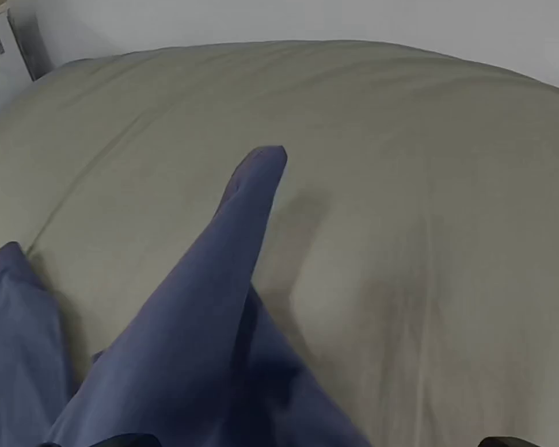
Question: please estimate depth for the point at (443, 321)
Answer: approximately 15.5 centimeters

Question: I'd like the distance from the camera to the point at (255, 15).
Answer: approximately 68.1 centimeters

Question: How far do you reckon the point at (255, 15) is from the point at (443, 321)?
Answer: approximately 77.1 centimeters

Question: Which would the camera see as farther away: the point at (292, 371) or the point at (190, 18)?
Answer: the point at (190, 18)

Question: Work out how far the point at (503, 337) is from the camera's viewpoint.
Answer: approximately 14.1 centimeters

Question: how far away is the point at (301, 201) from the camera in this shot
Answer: approximately 23.5 centimeters

